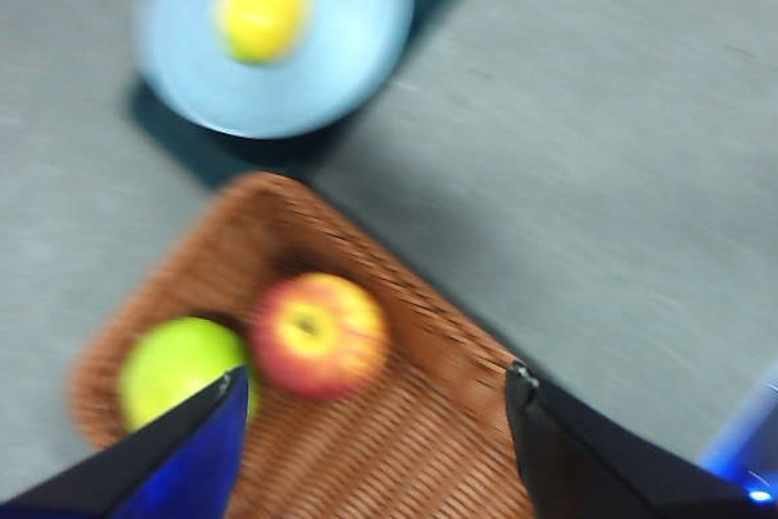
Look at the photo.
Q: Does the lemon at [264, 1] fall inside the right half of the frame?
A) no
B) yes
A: A) no
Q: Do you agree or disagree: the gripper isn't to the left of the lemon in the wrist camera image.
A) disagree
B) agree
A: B) agree
